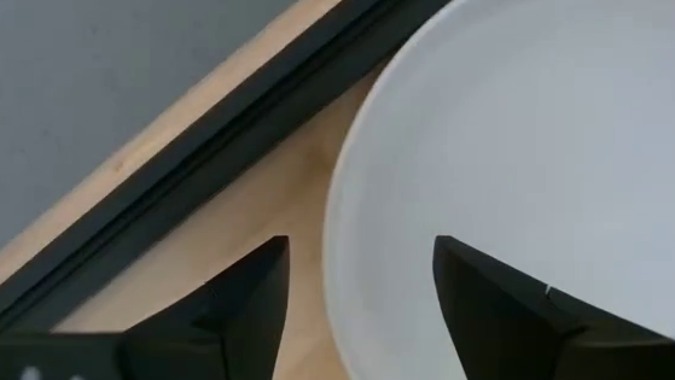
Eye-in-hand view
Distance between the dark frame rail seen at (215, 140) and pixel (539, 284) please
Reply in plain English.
Straight-line distance, the dark frame rail seen at (215, 140) to pixel (539, 284): 0.084 m.

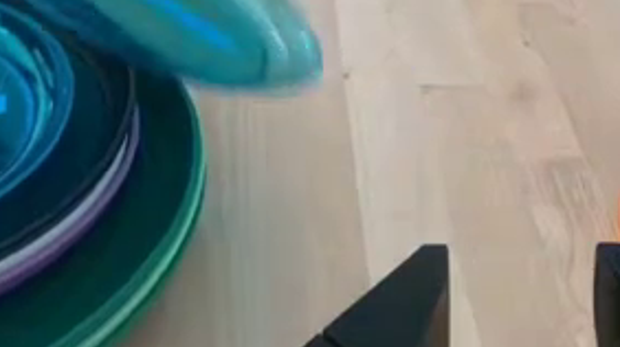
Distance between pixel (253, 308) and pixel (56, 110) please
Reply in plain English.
Straight-line distance, pixel (253, 308) to pixel (56, 110): 0.117 m.

